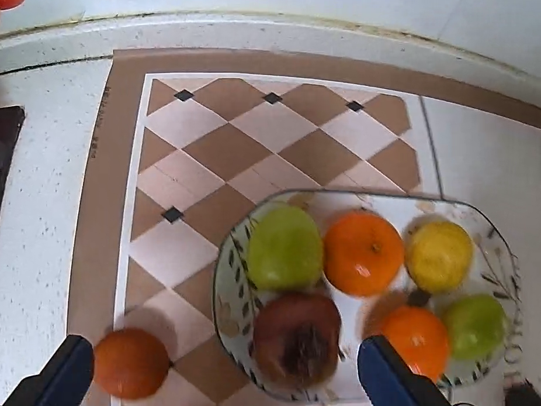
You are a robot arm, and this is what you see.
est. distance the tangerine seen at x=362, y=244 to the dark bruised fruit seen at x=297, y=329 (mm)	74
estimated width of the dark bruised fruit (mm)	52
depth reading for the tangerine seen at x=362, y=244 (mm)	227
